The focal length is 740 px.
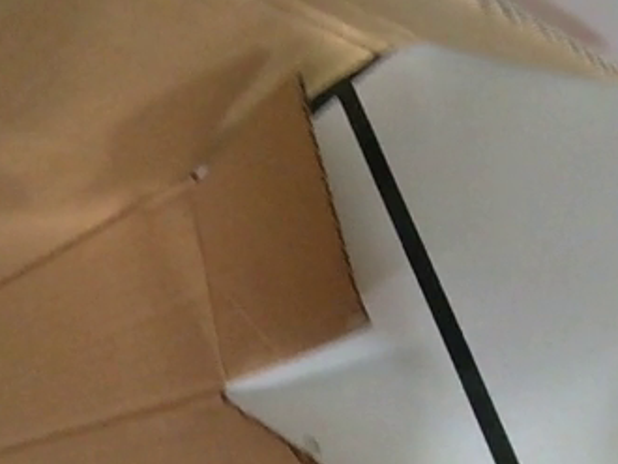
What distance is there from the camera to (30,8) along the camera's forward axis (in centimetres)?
10.7

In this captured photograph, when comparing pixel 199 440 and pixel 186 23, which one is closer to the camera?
pixel 186 23

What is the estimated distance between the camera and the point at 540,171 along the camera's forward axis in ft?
0.380

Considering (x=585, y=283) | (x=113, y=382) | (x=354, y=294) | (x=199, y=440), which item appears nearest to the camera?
(x=585, y=283)

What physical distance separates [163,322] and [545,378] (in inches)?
3.62

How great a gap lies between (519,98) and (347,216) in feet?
0.124

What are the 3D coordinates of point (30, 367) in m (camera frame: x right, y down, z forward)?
(-0.079, 0.039, 0.208)

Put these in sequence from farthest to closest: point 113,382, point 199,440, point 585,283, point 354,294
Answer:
point 113,382 > point 199,440 > point 354,294 > point 585,283

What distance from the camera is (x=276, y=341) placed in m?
0.147

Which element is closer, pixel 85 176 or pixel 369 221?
pixel 369 221

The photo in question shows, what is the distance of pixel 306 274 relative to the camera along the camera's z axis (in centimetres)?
14.2

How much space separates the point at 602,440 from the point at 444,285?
0.115 ft

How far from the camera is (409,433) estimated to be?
0.415 feet

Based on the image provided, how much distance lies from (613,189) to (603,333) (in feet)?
0.069

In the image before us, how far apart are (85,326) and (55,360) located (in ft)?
0.057

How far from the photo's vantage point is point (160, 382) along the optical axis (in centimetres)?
17.1

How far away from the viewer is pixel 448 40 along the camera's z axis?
0.125m

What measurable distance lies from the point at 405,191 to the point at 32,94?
2.59 inches

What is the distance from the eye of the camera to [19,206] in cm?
17.1

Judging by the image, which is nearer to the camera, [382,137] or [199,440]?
[382,137]

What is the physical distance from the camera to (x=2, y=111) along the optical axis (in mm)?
130

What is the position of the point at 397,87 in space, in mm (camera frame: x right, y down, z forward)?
(16, -25, 134)

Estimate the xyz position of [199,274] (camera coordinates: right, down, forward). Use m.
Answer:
(-0.024, 0.010, 0.164)
